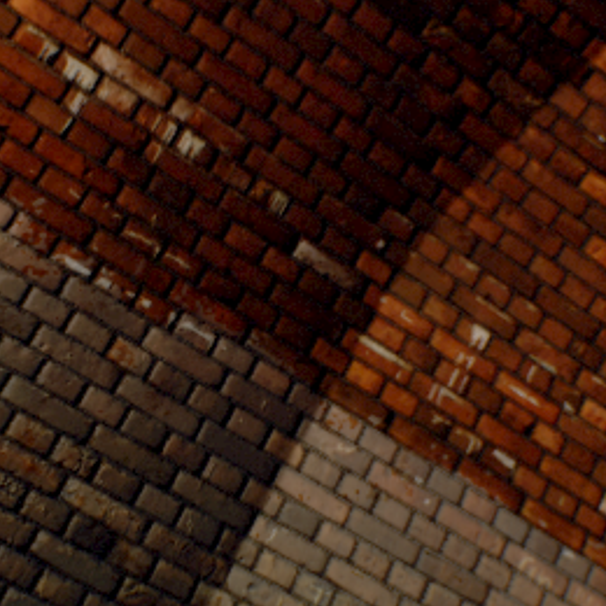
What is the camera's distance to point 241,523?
2.46 metres

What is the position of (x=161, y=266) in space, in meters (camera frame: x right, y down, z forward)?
(-0.48, -0.12, 2.47)

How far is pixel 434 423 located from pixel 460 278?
0.55m

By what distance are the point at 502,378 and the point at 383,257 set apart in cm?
66

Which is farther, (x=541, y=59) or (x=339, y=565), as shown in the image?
(x=541, y=59)

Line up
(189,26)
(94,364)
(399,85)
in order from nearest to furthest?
(94,364) → (189,26) → (399,85)

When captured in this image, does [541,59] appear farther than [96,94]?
Yes

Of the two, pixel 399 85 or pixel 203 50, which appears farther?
pixel 399 85

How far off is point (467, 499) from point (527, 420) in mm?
403

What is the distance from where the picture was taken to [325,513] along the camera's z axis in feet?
8.53

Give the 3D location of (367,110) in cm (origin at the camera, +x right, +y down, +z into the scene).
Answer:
(21, -69, 283)

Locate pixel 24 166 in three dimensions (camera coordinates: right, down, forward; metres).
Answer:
(-0.90, -0.44, 2.31)

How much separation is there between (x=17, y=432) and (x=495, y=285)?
186 centimetres

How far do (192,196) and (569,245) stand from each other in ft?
4.98

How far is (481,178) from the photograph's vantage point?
9.86 ft

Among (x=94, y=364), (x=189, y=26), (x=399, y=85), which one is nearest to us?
(x=94, y=364)

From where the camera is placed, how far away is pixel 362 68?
9.23ft

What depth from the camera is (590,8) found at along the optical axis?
9.75 feet

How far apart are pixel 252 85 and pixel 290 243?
573 mm

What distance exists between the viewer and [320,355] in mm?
2683

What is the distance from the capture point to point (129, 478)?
231cm

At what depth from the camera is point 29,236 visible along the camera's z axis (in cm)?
228

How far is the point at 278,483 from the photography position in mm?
2539
